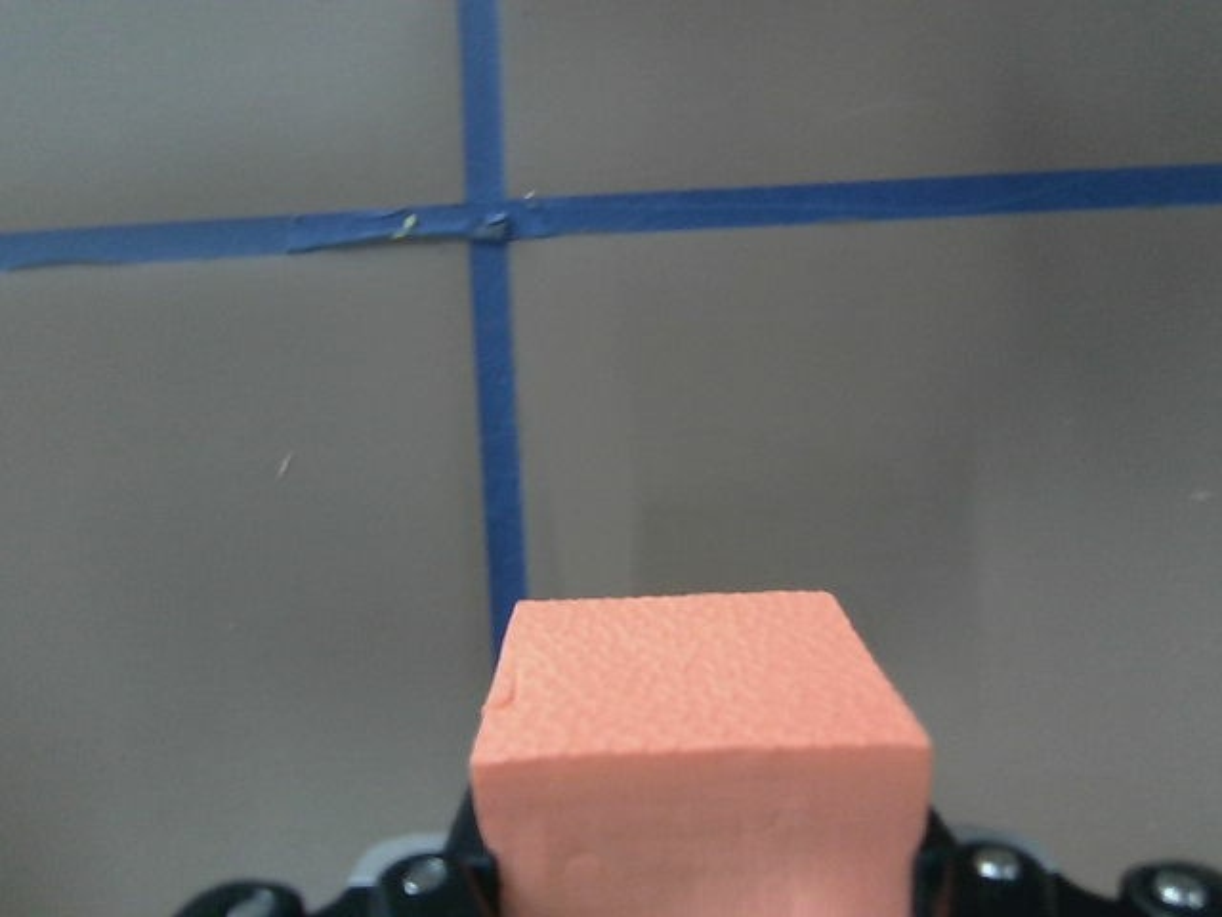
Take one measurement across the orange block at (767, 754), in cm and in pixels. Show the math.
Real size ≈ 6.0 cm
Endpoints: (474, 754), (930, 754)
Size in the image = 930 − 474 = 456 px
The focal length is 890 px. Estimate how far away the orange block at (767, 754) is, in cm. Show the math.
Depth = focal length × real size / size in the image = 890 × 6.0 / 456 = 11.7 cm
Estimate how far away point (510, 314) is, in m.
0.23
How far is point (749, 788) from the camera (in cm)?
11.7
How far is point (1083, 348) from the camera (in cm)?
22.3
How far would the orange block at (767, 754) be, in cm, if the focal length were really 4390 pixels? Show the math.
Depth = focal length × real size / size in the image = 4390 × 6.0 / 456 = 57.8 cm
